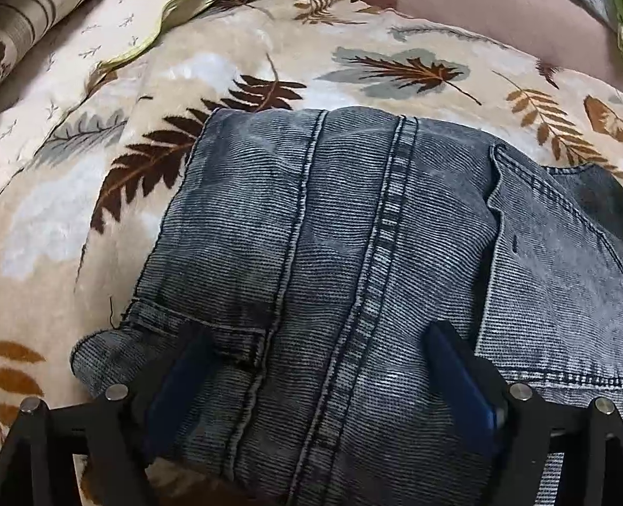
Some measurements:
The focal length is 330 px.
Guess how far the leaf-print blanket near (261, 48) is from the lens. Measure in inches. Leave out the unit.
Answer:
9.8
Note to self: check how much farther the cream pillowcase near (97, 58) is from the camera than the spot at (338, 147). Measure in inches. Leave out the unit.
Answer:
4.6
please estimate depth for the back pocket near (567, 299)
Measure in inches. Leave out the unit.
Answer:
4.3
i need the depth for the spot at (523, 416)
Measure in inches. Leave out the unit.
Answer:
2.3
